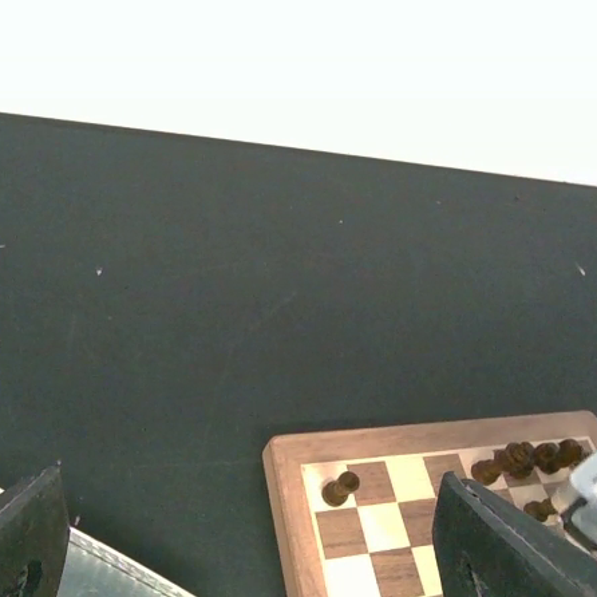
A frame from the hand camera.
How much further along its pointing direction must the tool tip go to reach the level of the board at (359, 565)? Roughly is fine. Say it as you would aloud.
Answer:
sixteen centimetres
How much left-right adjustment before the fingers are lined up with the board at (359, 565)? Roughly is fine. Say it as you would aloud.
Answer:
seven centimetres to the right
